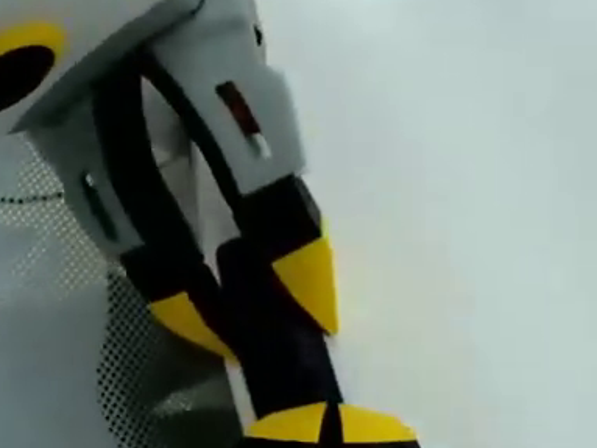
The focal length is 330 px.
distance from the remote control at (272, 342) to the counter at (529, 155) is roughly 15.1 centimeters
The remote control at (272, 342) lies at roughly 12.7 centimeters from the camera.
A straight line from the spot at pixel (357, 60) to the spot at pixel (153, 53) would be 13.9 centimeters long.
